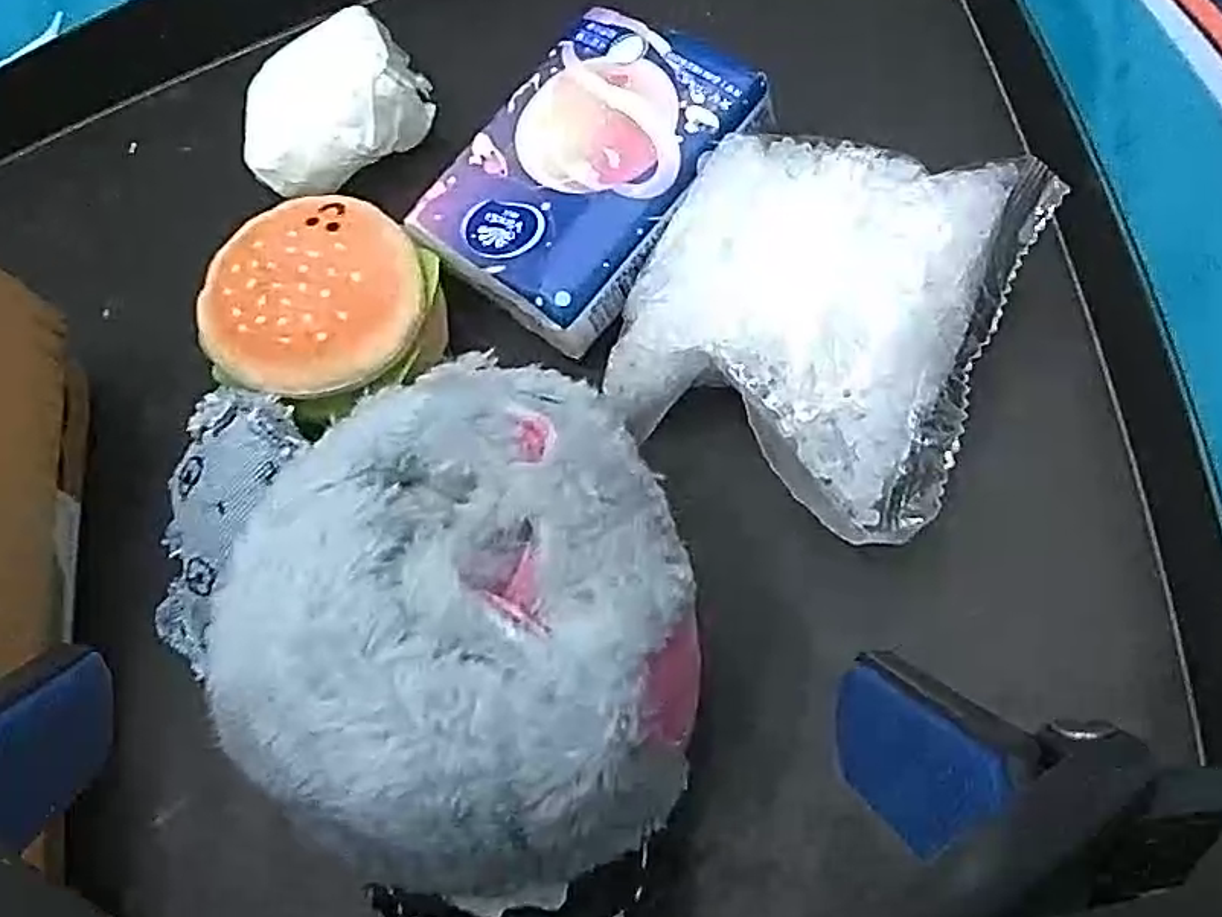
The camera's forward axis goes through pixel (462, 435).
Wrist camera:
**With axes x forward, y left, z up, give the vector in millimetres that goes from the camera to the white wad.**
(272, 33, 69)

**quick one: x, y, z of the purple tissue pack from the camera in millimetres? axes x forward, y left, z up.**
(236, -26, 45)

